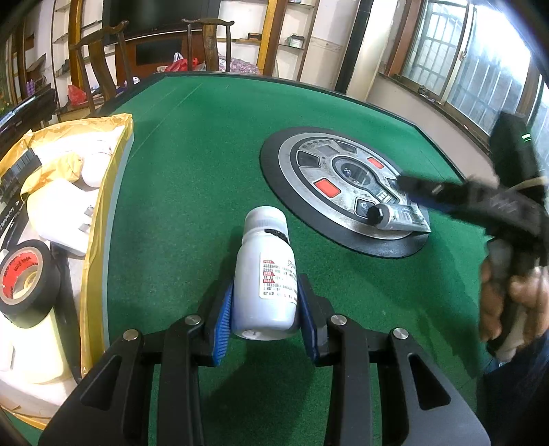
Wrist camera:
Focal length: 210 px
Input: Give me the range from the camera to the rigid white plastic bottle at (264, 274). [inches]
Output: 4.0
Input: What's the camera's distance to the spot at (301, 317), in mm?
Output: 90
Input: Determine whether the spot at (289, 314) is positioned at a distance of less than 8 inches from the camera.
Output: yep
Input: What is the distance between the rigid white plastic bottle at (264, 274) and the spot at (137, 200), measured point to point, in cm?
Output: 12.8
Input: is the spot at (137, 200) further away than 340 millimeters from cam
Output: nope
